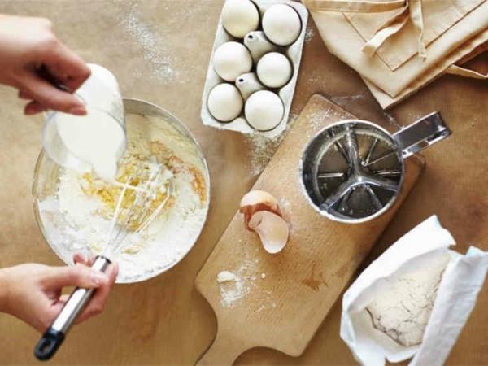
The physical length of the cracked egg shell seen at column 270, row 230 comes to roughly 4.9 cm.
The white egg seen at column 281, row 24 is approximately 4.6 cm in width.
